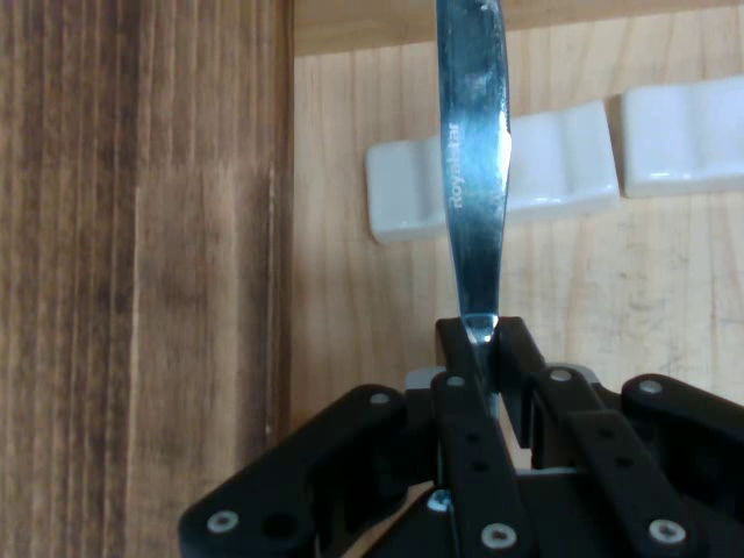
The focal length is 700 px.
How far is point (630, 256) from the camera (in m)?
0.293
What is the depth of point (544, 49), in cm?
31.3
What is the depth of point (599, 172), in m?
0.278
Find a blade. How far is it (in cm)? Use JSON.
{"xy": [471, 40], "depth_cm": 17.5}
